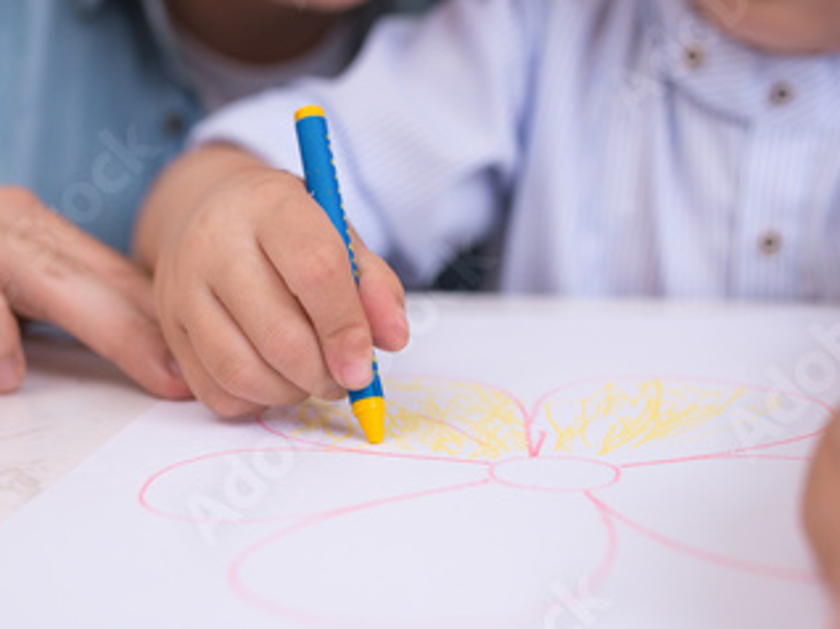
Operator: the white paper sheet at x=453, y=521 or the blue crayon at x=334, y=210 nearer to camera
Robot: white paper sheet
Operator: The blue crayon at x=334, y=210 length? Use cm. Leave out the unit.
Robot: 10.3
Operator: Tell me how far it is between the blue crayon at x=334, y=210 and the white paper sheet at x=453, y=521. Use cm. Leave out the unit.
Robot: 12.7
